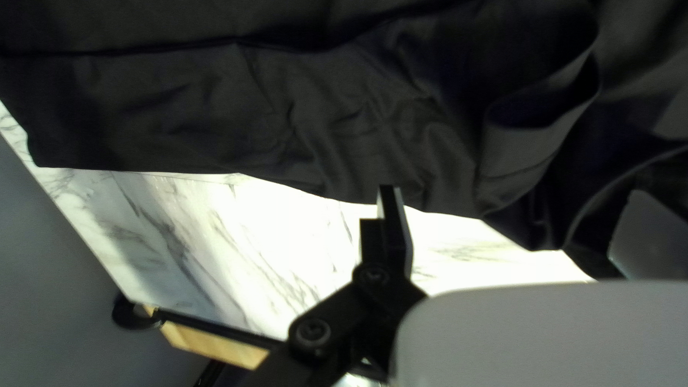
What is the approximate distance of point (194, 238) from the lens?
504 millimetres

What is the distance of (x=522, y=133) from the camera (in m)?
0.177

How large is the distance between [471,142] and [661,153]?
9.7 centimetres

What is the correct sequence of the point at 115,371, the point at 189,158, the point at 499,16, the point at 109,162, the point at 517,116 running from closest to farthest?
the point at 517,116 < the point at 499,16 < the point at 189,158 < the point at 109,162 < the point at 115,371

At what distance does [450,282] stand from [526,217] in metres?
0.195

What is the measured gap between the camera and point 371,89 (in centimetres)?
26.6

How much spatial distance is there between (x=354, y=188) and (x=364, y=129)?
2.42 inches

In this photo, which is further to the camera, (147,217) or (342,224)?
(147,217)

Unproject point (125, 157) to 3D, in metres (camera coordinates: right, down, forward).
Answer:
(-0.239, -0.050, 0.422)

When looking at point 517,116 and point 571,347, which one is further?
point 517,116

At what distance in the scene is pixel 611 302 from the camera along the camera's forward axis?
0.240ft

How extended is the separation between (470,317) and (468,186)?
238 millimetres

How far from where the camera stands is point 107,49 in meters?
0.342

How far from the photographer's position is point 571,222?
0.204 m

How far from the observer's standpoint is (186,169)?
40.0 cm

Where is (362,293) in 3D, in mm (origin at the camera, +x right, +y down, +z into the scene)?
(4, 23, 99)

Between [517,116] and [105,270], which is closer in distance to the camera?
[517,116]

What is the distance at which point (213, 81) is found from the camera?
0.323 metres

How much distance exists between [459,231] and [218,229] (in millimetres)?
287

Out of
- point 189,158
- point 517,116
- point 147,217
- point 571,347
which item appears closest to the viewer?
point 571,347

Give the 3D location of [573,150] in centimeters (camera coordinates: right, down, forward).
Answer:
(12.4, -2.9, 21.1)

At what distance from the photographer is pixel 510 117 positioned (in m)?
0.190

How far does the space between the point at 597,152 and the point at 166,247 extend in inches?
20.46
